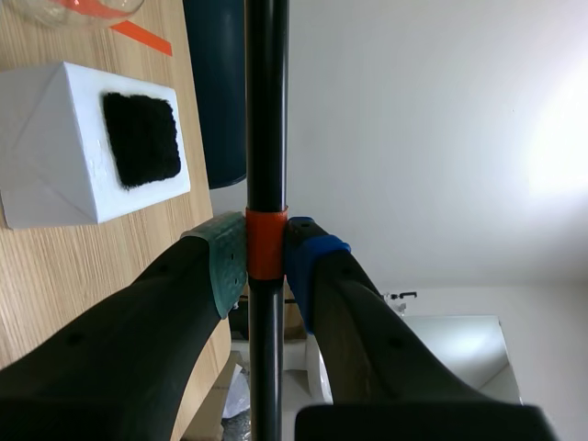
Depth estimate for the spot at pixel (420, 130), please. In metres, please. 1.52 metres
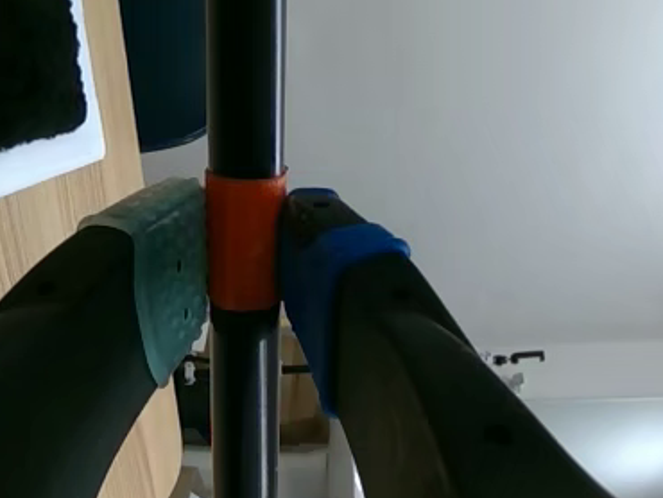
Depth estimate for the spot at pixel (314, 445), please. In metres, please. 2.43 metres
